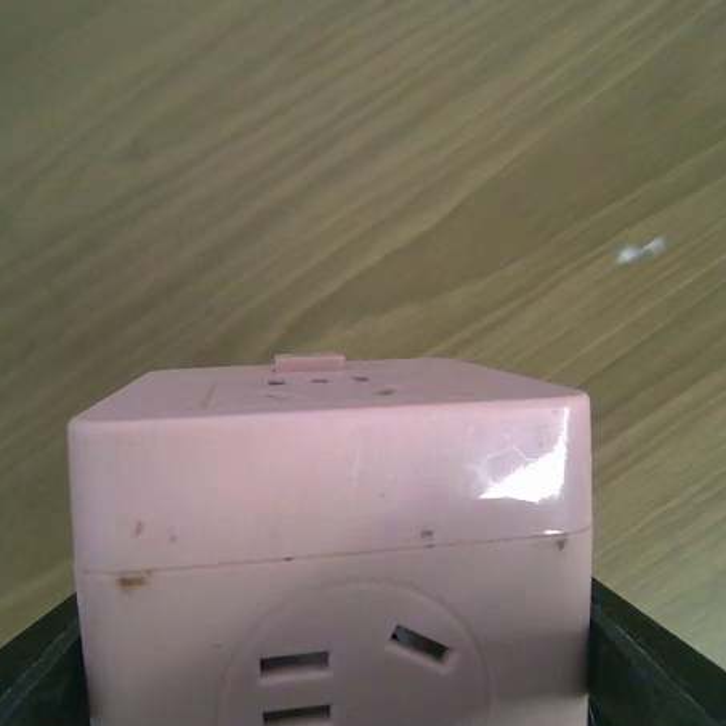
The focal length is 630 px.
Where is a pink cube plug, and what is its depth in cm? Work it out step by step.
Pixel: (330, 561)
Edges: (76, 561), (590, 561)
Span in the image = 590 - 76 = 514 px
Physical span: about 5.8 cm
Depth = focal length * physical span / span in the image = 630 * 5.8 / 514 = 7.1 cm
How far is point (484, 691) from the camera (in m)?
0.072
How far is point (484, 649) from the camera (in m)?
0.072
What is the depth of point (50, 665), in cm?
6.6
